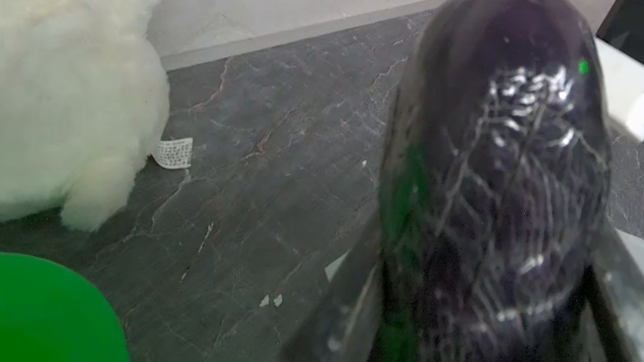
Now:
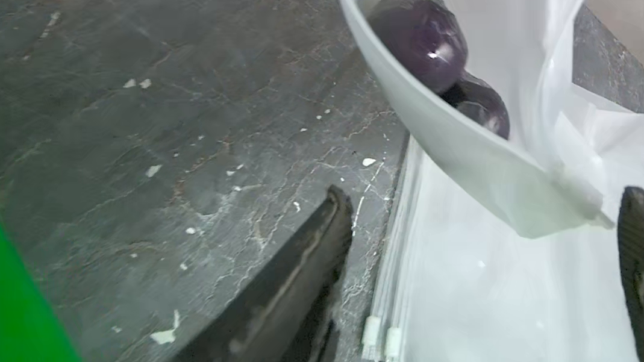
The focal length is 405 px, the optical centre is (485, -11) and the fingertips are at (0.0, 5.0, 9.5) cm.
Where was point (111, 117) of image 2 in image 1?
[246, 344]
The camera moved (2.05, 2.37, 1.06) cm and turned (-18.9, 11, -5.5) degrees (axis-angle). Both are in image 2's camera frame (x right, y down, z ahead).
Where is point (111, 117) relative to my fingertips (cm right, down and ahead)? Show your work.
Same point in image 1: (246, 344)
Lens distortion: small
Without the rotation = (246, 344) rotated by (18.9, -11, 5.5) degrees = (164, 160)
Parallax in x = 164 − 111 = 53 px
Pixels from centre = 164 − 485 = -321 px
Depth = (focal length × move right − pixels from centre × move ahead) ÷ parallax = (405 × 2.05 − (-321) × 1.06) ÷ 53 = (830.25 − (-340.26)) ÷ 53 = 1170.51 ÷ 53 = 22.1 cm
Right of the camera ≈ -20.4 cm
Down from the camera ≈ 6.6 cm
From the fingertips = (right, down, depth) − fingertips = (-20.4, 6.6, 22.1) − (0.0, 5.0, 9.5) = (-20.4, 1.6, 12.6) cm
Between the fingers? no
